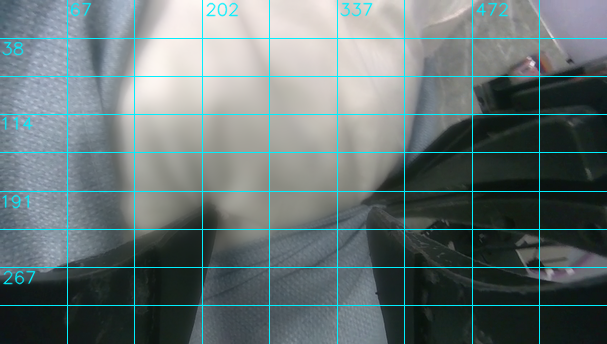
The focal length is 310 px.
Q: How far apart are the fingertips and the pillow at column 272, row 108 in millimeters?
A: 50
